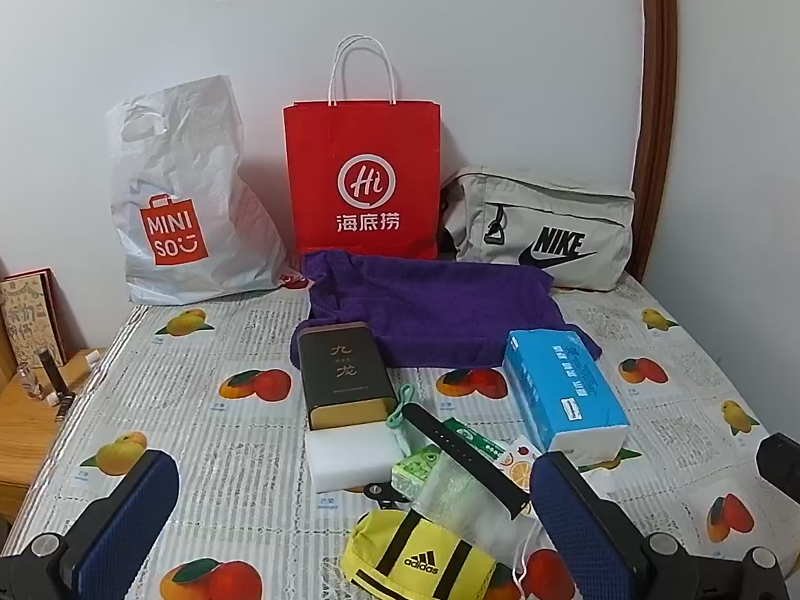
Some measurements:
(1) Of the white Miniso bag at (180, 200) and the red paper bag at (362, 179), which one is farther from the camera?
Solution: red paper bag
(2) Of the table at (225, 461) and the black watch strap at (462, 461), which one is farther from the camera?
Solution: table
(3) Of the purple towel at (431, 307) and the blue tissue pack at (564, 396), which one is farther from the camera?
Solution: purple towel
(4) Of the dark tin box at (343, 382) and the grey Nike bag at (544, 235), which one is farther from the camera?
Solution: grey Nike bag
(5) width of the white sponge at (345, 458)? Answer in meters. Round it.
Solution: 0.05
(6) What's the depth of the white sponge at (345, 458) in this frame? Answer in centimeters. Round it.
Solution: 35
